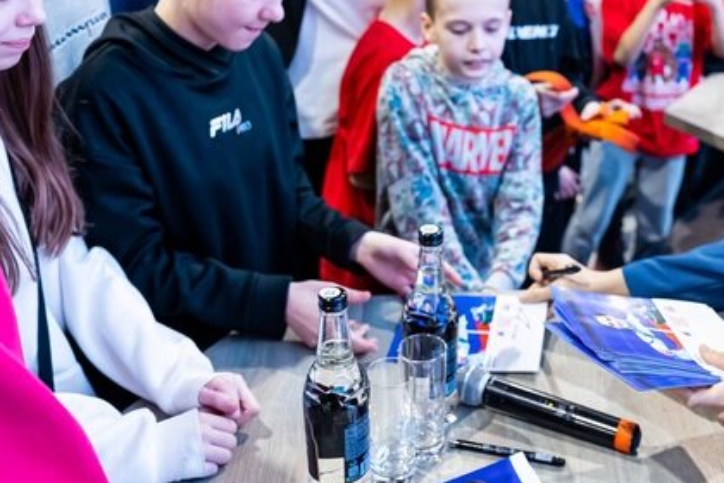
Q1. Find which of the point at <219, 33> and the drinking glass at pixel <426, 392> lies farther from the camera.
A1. The point at <219, 33>.

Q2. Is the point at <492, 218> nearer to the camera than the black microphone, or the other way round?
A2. The black microphone.

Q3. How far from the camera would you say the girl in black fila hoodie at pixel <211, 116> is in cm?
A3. 134.7 cm.

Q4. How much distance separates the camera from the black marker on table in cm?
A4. 102.0 cm.

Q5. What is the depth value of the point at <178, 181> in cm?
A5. 131.6 cm.

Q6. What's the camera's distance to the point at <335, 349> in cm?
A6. 93.7 cm.

